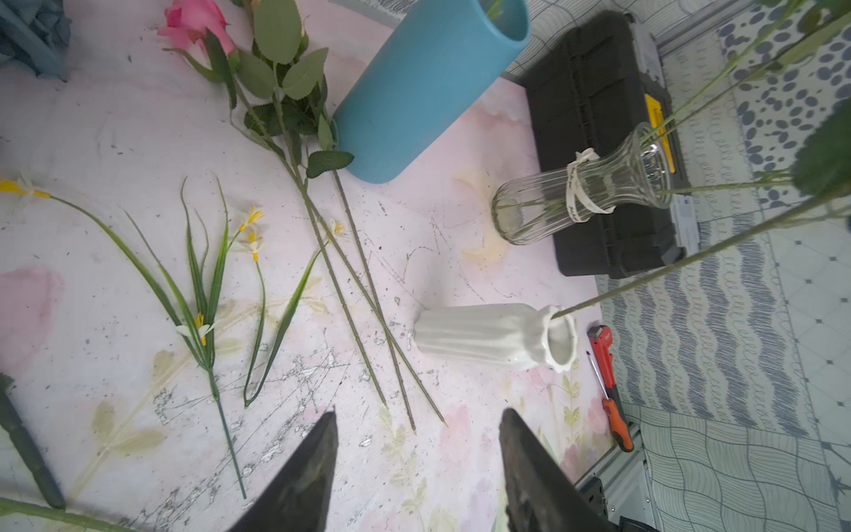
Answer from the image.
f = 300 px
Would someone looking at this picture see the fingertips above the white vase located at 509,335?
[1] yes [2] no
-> 2
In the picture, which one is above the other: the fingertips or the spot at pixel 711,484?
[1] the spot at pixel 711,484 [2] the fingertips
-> 2
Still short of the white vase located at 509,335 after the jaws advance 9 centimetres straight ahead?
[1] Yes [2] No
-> 1
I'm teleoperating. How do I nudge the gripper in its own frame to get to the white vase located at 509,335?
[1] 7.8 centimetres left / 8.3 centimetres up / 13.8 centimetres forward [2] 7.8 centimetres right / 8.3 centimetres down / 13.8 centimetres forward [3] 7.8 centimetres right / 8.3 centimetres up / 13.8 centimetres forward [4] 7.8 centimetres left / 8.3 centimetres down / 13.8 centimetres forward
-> 2
